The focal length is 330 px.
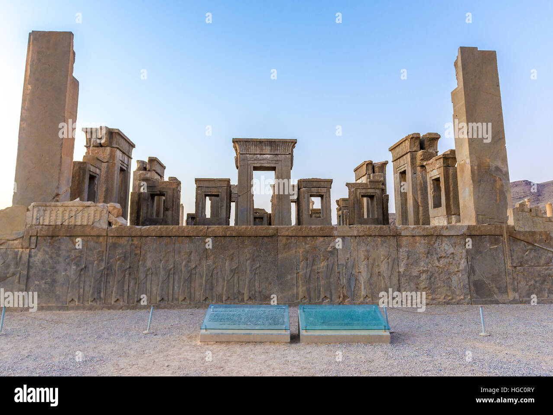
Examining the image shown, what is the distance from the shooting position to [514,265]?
266 inches

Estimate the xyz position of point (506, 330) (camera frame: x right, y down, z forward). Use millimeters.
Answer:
(3182, 1696, 4568)

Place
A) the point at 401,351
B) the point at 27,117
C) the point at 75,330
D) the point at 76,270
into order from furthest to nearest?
the point at 27,117 → the point at 76,270 → the point at 75,330 → the point at 401,351

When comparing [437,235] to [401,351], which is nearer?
[401,351]

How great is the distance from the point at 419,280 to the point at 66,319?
640cm

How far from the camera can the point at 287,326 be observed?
4.07 m

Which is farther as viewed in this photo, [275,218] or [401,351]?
[275,218]

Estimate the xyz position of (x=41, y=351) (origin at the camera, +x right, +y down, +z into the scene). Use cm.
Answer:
(-263, 161, 367)

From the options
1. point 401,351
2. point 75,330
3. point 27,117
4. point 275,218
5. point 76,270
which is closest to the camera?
point 401,351

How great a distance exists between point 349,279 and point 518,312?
2.93m

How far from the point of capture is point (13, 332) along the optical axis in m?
4.51

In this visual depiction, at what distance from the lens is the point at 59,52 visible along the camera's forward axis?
7.90 metres

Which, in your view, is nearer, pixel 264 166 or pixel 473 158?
pixel 473 158

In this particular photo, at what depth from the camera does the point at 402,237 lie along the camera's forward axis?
6662 millimetres

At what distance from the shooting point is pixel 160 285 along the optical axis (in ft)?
20.7

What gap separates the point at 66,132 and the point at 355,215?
36.5ft

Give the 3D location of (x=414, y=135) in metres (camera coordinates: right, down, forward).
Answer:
(5.34, -2.77, 12.72)

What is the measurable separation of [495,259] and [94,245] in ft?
26.3

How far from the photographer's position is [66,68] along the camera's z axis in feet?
25.7

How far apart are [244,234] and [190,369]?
3641 mm

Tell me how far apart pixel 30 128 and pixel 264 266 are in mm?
6294

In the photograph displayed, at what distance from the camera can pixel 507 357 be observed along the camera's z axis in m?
3.42

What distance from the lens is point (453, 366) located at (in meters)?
3.14
